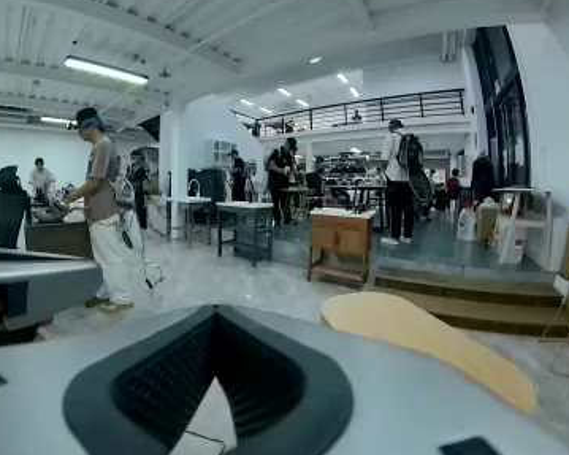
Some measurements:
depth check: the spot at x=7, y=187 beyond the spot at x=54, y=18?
No.
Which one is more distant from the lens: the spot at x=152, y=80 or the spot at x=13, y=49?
The spot at x=152, y=80.
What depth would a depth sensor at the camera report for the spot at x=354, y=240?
2.42 m.
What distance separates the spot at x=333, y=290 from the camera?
2.54 m.
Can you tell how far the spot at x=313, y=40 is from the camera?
2.45 m.
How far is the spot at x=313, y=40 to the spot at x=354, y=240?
2.35 m.
